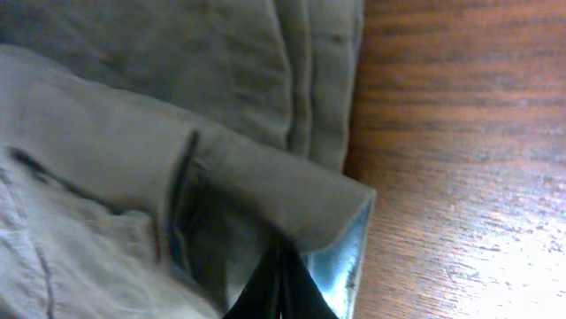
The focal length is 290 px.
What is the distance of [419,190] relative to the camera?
0.267 ft

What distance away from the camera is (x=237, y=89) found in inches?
3.58

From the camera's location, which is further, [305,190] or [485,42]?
[305,190]

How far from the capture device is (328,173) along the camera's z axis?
8.7 cm

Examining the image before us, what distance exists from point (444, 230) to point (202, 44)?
9.2 centimetres

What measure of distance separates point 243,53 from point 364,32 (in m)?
0.035

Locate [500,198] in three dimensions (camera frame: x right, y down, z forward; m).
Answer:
(0.058, 0.010, 0.075)

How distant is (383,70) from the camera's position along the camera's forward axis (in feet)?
0.248

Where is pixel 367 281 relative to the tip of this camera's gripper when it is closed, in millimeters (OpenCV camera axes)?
(30, 7, 2)

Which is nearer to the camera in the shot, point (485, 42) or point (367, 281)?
point (485, 42)

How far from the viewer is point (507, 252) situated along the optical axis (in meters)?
0.078

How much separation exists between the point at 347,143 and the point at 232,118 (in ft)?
0.124

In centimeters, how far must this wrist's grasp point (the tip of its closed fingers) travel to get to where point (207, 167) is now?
4.0

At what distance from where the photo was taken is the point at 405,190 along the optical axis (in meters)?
0.083

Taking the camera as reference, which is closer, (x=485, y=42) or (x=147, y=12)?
(x=485, y=42)

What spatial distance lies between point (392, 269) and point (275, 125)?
0.195 ft

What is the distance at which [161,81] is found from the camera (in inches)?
3.94

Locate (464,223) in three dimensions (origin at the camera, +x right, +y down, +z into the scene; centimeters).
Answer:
(5.2, 1.8, 8.0)

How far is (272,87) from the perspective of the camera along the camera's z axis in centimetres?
8.7

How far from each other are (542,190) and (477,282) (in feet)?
0.104

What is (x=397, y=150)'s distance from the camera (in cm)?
8.0

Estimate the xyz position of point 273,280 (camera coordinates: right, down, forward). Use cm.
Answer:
(-0.2, 3.0, 7.1)

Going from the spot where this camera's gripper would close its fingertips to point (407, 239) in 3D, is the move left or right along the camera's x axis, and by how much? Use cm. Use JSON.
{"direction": "right", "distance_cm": 3.9}

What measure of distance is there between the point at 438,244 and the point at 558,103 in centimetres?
4.6
